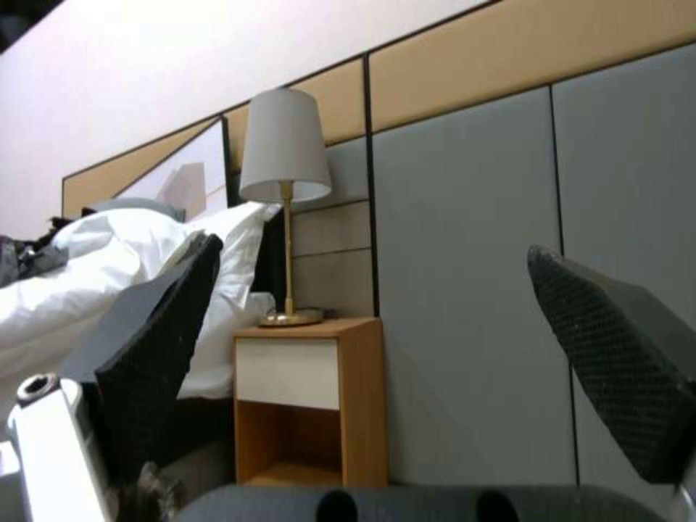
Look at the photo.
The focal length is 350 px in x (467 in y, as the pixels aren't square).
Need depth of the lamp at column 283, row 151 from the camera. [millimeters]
1050 millimeters
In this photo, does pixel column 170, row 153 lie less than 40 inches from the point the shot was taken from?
no
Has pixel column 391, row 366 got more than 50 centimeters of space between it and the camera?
yes
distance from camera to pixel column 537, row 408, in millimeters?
952 millimeters
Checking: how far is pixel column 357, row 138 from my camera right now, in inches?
47.8 inches
